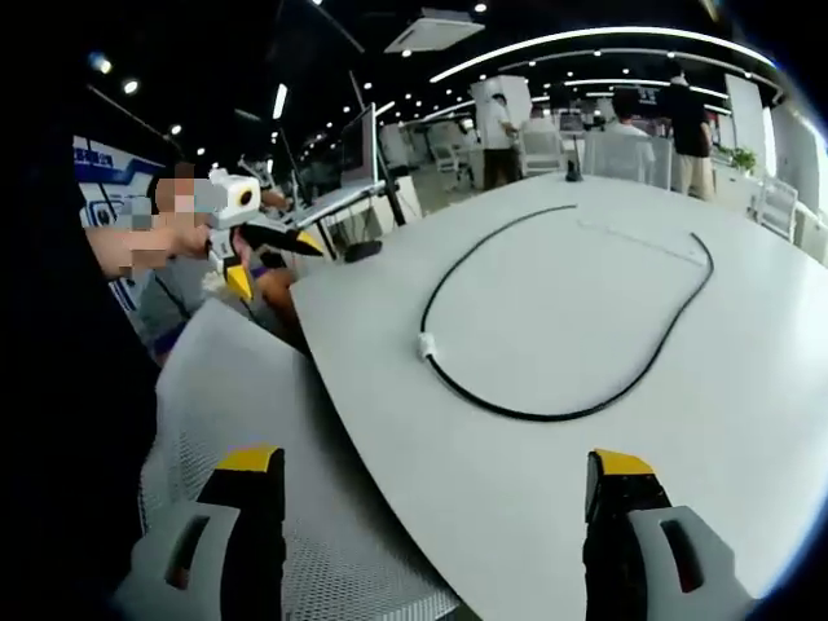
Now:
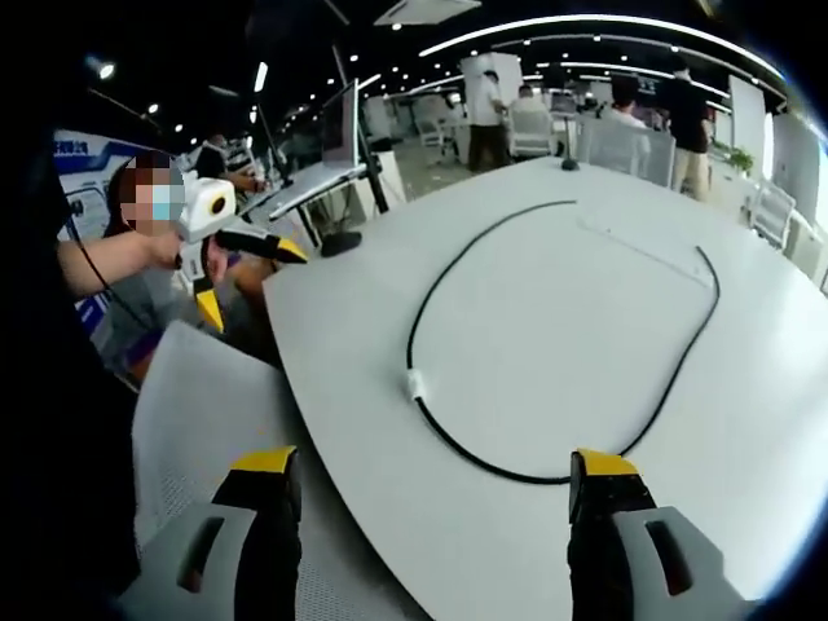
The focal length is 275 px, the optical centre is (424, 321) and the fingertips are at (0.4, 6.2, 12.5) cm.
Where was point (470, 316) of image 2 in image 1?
[477, 296]
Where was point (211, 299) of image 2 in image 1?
[241, 273]
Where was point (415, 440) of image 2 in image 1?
[427, 390]
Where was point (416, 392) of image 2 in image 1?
[427, 351]
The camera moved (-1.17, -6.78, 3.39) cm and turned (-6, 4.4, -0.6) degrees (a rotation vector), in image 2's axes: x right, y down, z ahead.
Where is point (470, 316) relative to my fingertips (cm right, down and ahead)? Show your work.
In image 1: (477, 296)
Lens distortion: small
With the camera's turn undone = (477, 296) rotated by (6, -4.4, 0.6) degrees = (456, 267)
Parallax in y = 267 - 316 = -49 px
Pixels from centre = 267 - 321 = -54 px
Depth = (focal length * move down - pixels from centre * move ahead) / parallax = (275 * (-6.78) - (-54) * 3.39) / (-49) = (-1864.5 - (-183.06)) / (-49) = -1681.44 / (-49) = 34.3 cm
Right of the camera = (x - centre x) * depth / focal length = (470 - 424) * 34.3 / 275 = 5.7 cm
Down from the camera = (y - centre y) * depth / focal length = (316 - 321) * 34.3 / 275 = -0.6 cm
From the fingertips = (right, down, depth) - fingertips = (5.7, -0.6, 34.3) - (0.4, 6.2, 12.5) = (5.3, -6.8, 21.8) cm
Would the fingertips close on that exact spot? no
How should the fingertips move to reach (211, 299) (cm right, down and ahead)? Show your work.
In image 1: (241, 273)
Lens distortion: too large to triangulate
Depth ≈ 21.7 cm
Right of the camera ≈ -21.7 cm
Down from the camera ≈ -2.2 cm
From the fingertips = (right, down, depth) - fingertips = (-21.7, -2.2, 21.7) - (0.4, 6.2, 12.5) = (-22.1, -8.4, 9.2) cm
Would the fingertips close on that exact spot? no
